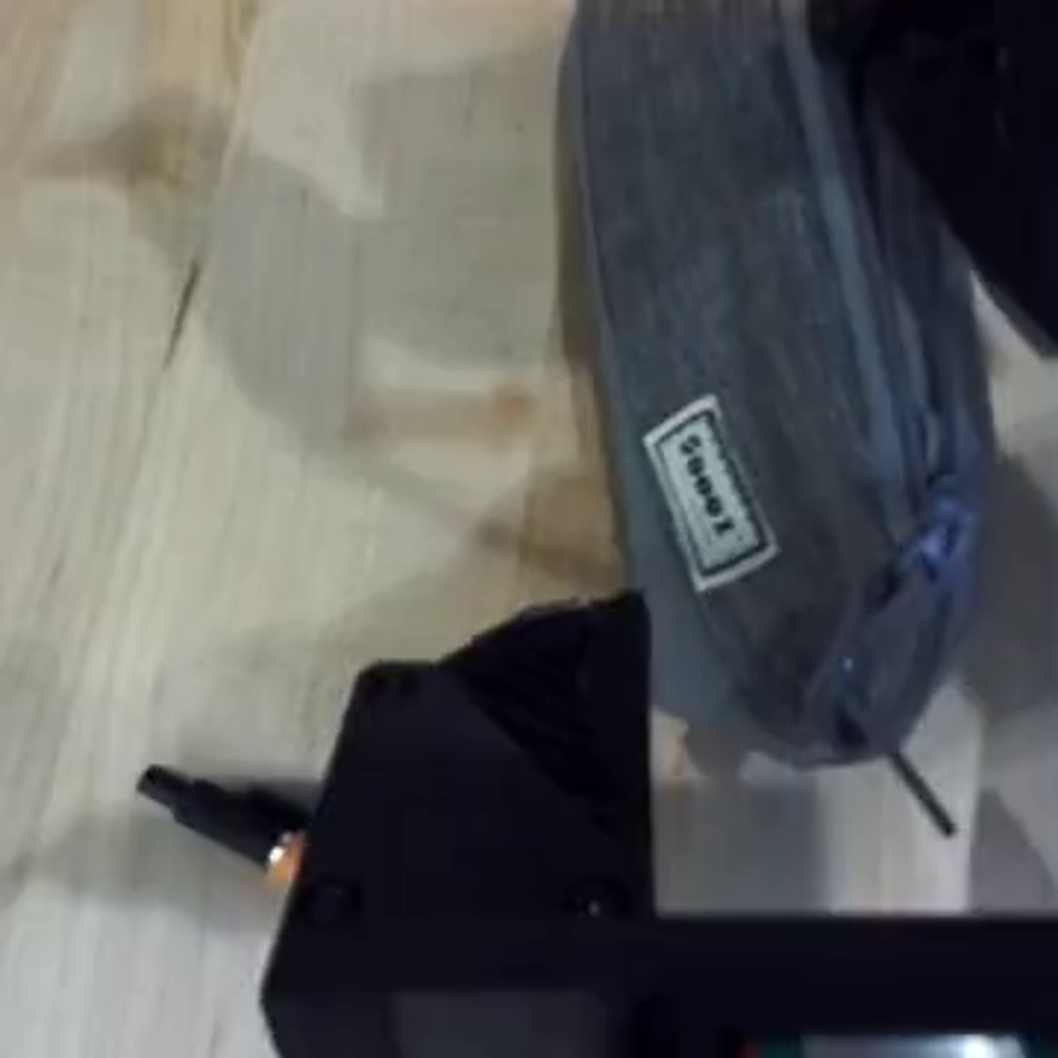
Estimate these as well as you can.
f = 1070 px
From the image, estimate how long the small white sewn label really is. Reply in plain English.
That's around 0.037 m.
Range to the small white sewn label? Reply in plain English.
Depth: 0.218 m.
